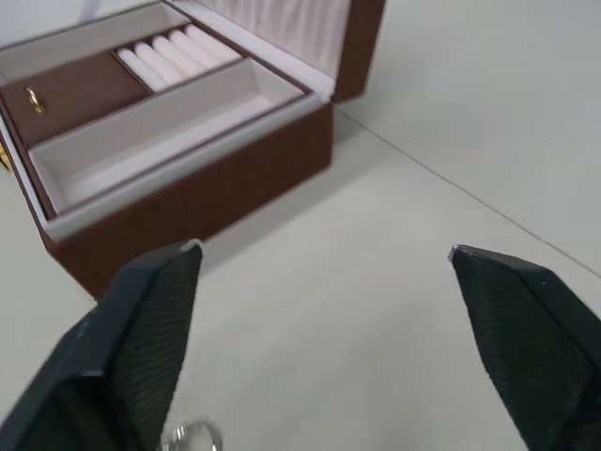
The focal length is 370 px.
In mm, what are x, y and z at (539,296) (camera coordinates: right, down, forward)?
(45, 13, 68)

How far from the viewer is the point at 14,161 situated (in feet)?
0.646

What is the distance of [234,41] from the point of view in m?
0.276

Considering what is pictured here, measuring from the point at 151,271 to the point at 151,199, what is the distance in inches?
4.59

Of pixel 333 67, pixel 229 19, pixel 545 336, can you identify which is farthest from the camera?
pixel 229 19

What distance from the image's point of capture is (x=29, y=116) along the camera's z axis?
0.732 ft

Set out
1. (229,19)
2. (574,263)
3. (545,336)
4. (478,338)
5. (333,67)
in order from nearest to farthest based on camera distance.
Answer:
(545,336) < (478,338) < (574,263) < (333,67) < (229,19)

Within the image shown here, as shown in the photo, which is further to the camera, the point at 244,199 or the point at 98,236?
the point at 244,199

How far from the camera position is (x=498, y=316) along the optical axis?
3.17 inches

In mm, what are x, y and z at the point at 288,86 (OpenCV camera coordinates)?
(-7, -90, 238)

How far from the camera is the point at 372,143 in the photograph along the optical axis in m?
0.282

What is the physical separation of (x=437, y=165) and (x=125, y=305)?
0.243 metres

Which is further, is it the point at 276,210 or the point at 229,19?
the point at 229,19

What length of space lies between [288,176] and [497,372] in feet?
0.577

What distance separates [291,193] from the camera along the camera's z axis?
0.821ft

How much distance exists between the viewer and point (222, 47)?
0.901 ft

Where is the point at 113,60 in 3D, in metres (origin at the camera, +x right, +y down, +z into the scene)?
(-0.134, -0.119, 0.263)

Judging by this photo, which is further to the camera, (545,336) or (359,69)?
(359,69)

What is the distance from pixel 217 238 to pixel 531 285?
184 mm

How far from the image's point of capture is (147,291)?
0.066m

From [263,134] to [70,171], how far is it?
110 millimetres

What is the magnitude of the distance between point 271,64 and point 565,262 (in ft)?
0.715

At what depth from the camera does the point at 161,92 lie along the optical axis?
0.757 feet
